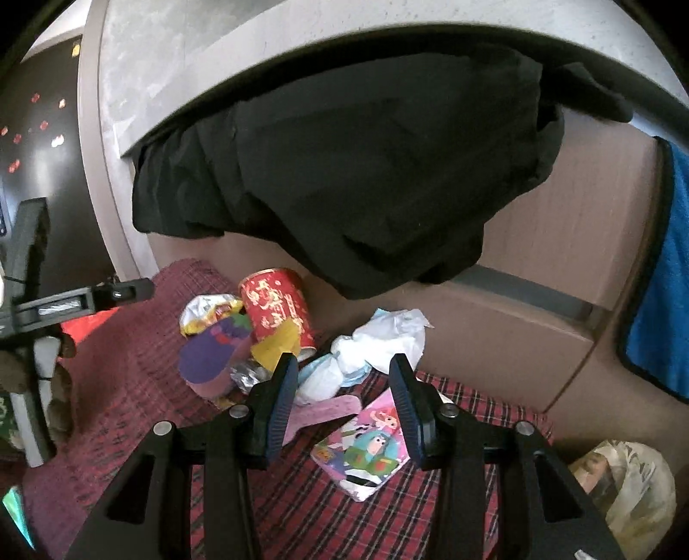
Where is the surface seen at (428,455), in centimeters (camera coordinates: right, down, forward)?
(2.5, 4.7, 6.3)

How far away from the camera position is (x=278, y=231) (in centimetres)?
20.9

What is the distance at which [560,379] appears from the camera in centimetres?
16.3

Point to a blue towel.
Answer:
[663,293]

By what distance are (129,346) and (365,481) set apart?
0.35 m

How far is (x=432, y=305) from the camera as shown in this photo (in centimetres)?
21.2

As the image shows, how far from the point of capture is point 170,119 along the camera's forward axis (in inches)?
10.19

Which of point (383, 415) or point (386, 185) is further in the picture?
point (383, 415)

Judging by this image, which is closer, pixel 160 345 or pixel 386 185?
pixel 386 185

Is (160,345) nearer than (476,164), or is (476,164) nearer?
(476,164)

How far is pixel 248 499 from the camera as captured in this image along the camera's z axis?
4.6cm

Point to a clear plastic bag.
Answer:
(624, 491)

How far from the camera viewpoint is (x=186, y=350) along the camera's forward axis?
244mm

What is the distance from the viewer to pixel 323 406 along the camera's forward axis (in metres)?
0.20

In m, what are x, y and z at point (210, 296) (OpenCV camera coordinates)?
(-0.167, 0.006, 0.305)

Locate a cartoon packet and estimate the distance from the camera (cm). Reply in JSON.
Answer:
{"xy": [366, 448], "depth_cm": 16.6}

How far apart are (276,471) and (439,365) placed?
17.6 cm

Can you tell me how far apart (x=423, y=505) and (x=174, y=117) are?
20.04 inches

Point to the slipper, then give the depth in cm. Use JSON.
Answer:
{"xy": [213, 357], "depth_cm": 23.7}

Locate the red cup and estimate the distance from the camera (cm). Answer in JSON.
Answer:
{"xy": [277, 308], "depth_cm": 24.2}

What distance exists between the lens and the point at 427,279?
0.20 meters

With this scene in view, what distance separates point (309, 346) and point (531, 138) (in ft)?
0.74
